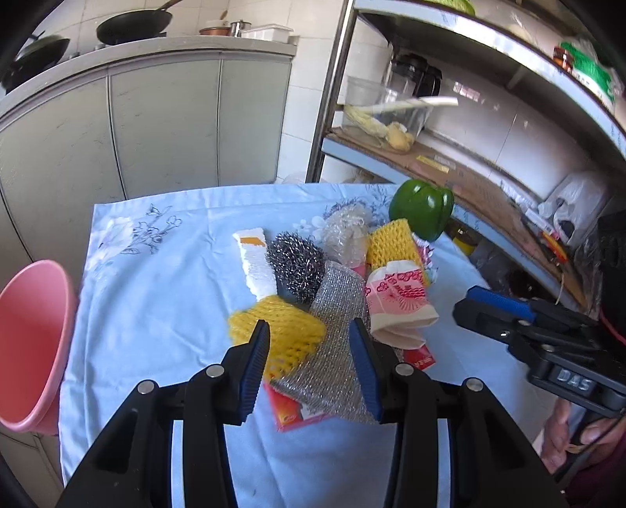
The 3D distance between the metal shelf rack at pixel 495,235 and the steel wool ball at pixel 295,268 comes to 45.5 centimeters.
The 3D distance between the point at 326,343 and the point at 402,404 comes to 10.2 centimeters.
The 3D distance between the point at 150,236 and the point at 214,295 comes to 12.0 centimeters.
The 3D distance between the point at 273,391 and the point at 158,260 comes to 18.4 centimeters.
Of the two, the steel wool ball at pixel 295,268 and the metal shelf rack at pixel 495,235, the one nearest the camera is the steel wool ball.
